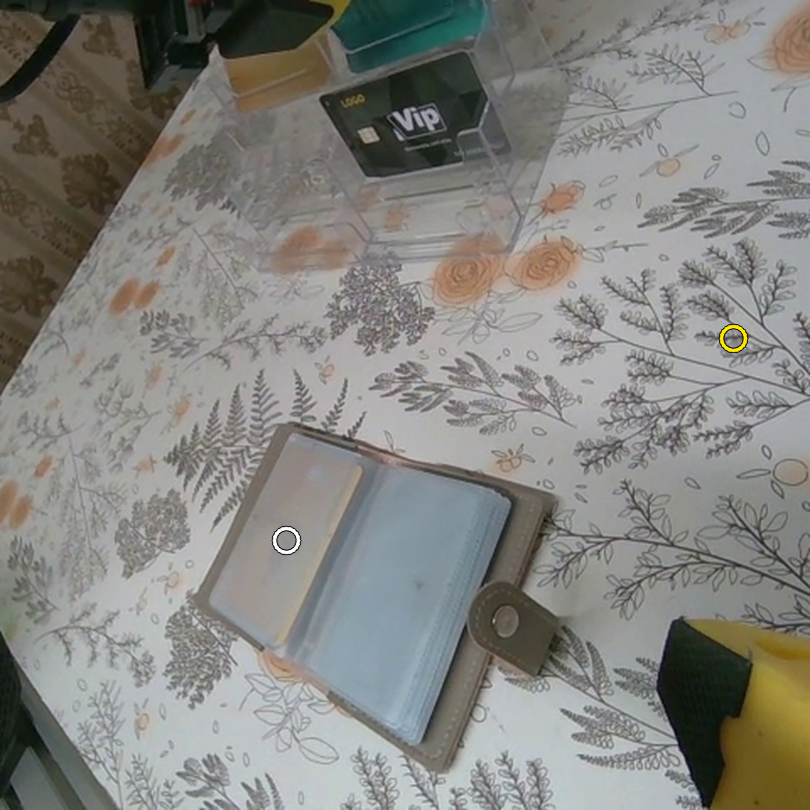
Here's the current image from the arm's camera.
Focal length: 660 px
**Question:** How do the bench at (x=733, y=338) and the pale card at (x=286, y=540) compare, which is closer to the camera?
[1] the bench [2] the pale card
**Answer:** [1] the bench

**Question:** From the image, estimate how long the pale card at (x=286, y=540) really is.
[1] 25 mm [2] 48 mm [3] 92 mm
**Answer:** [3] 92 mm

